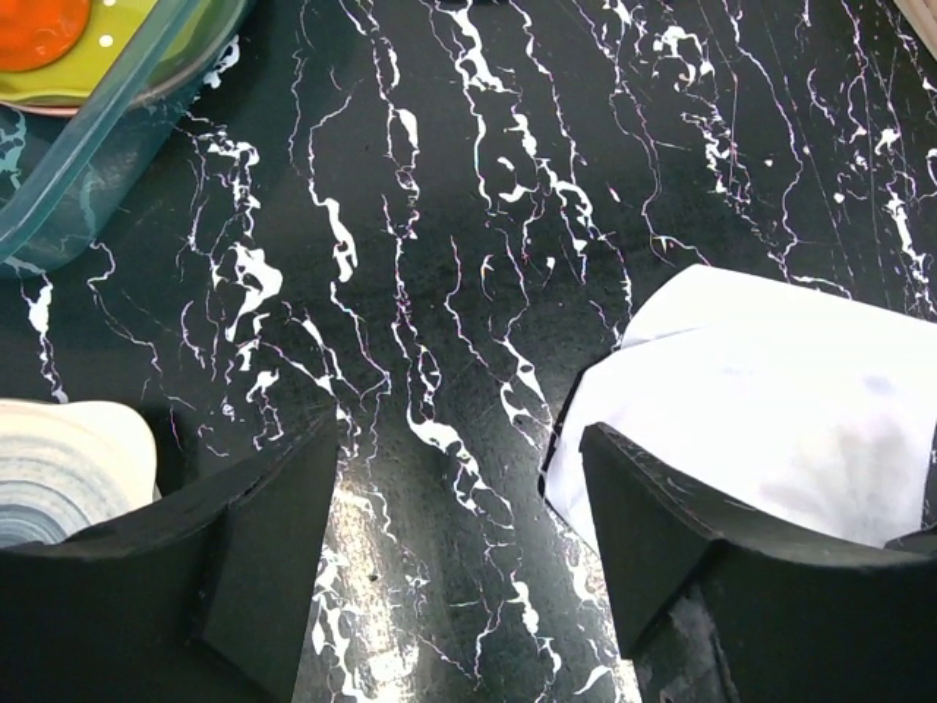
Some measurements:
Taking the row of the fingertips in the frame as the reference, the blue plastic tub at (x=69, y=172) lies above it.
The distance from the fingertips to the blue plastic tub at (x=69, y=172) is 23.8 cm.
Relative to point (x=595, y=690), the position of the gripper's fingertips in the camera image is higher.
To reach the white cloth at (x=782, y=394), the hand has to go right.
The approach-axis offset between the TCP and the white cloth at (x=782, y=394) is 12.0 cm.
